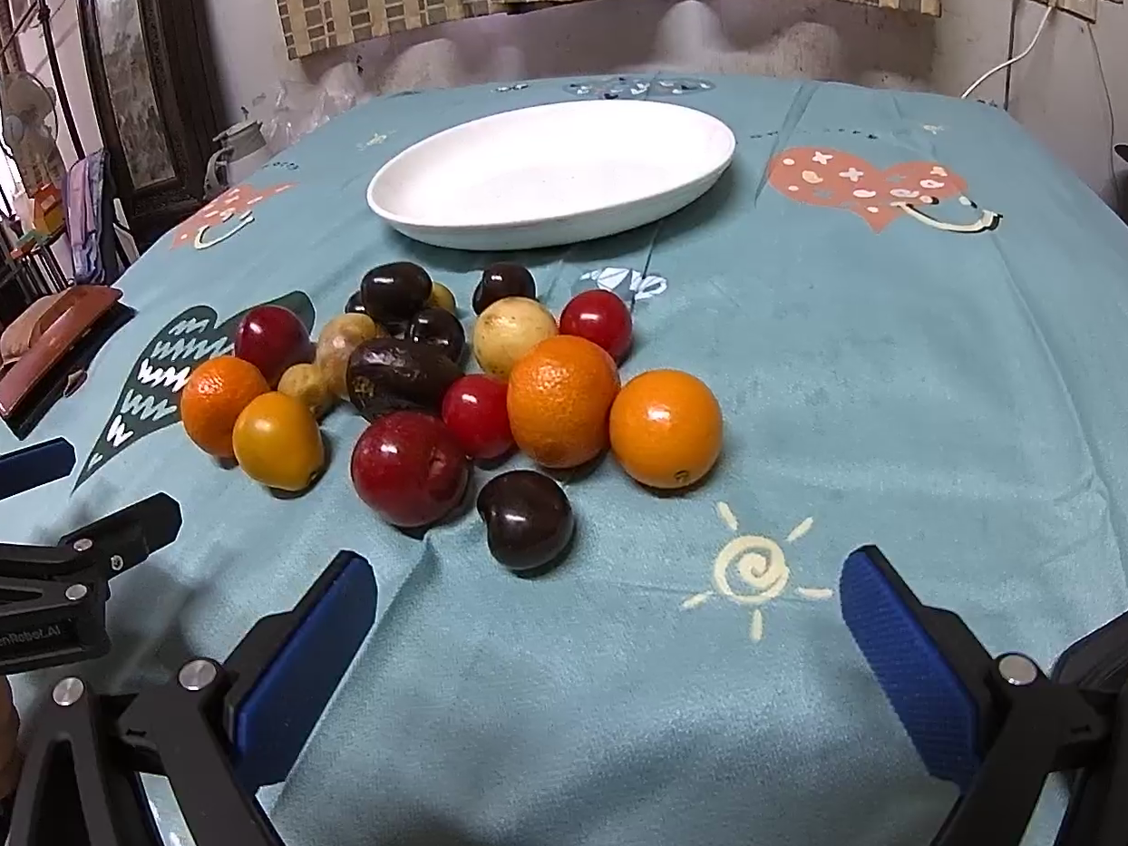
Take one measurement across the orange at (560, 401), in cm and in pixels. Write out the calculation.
True size ≈ 3.3 cm
Edges: (508, 390), (608, 411)
Size in pixels = sqrt((608 - 508)^2 + (411 - 390)^2) = 102 px
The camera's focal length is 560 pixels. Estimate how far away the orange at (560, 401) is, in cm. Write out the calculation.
Depth = focal length * true size / size in pixels = 560 * 3.3 / 102 = 18.1 cm
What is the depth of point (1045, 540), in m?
0.144
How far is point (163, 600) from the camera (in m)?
0.156
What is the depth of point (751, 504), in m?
0.175
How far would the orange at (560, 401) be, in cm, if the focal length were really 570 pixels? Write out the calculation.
Depth = focal length * true size / size in pixels = 570 * 3.3 / 102 = 18.4 cm
